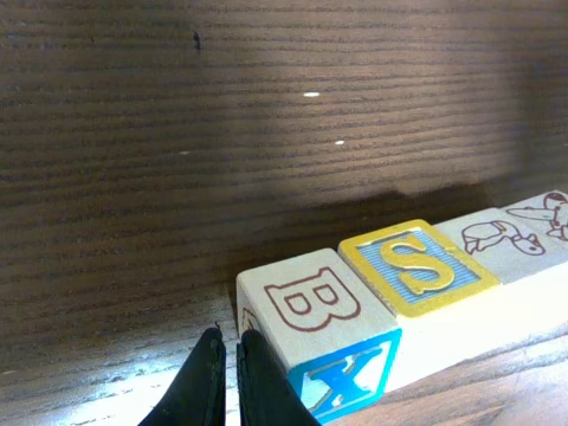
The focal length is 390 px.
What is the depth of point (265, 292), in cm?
9.6
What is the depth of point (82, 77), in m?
0.10
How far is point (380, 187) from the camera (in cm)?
13.0
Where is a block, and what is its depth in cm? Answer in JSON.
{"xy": [328, 326], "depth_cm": 8.7}
